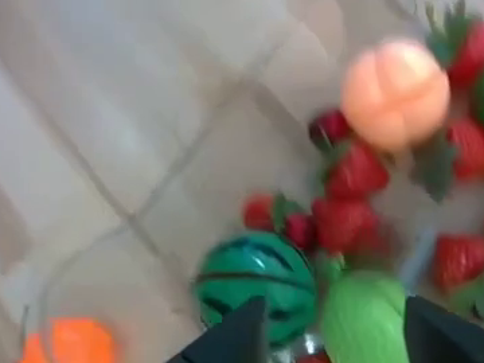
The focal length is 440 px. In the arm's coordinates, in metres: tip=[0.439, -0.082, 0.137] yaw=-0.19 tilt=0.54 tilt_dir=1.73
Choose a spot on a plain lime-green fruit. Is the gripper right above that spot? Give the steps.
Plain lime-green fruit: pixel (366, 297)
Going straight down, the gripper lands at: (371, 310)
Offset right in the picture ≈ -0.003 m
Offset up in the picture ≈ 0.006 m
Picture right, in the arm's axes = (cos(yaw), sin(yaw)) = (cos(-0.19), sin(-0.19)) = (0.982, -0.189)
Picture up, in the arm's axes = (-sin(yaw), cos(yaw)) = (0.189, 0.982)
Move = offset right · picture right + offset up · picture up = -0.003 · (0.982, -0.189) + 0.006 · (0.189, 0.982) = (-0.002, 0.006) m
Target = tip + move = (0.439, -0.082) + (-0.002, 0.006) = (0.437, -0.076) m
Distance to move = √((-0.002)² + 0.006²) = 0.006 m
Lined up (within 0.02 m)? 0.006 < 0.02, so yes
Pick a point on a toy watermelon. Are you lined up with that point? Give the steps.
Toy watermelon: pixel (256, 266)
Going straight down, the gripper lands at: (371, 310)
Offset right in the picture ≈ -0.051 m
Offset up in the picture ≈ 0.020 m
Picture right, in the arm's axes = (cos(yaw), sin(yaw)) = (cos(-0.19), sin(-0.19)) = (0.982, -0.189)
Picture up, in the arm's axes = (-sin(yaw), cos(yaw)) = (0.189, 0.982)
Move = offset right · picture right + offset up · picture up = -0.051 · (0.982, -0.189) + 0.020 · (0.189, 0.982) = (-0.046, 0.029) m
Target = tip + move = (0.439, -0.082) + (-0.046, 0.029) = (0.393, -0.053) m
Distance to move = √((-0.046)² + 0.029²) = 0.054 m
Lined up (within 0.02 m)? 0.054 ≥ 0.02, so no
